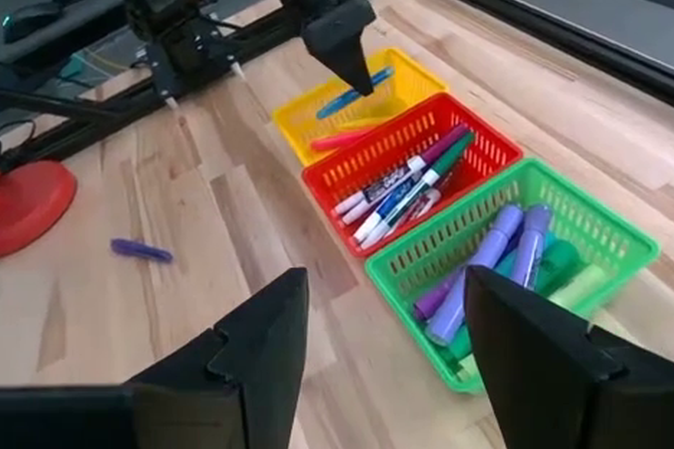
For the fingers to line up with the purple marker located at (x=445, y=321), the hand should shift fifty-four millimetres right.
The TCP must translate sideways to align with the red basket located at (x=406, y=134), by forty-four millimetres right.
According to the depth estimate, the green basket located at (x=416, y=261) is three hundred forty-seven millimetres from the camera.
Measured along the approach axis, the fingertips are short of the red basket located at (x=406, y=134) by three hundred thirty-one millimetres.
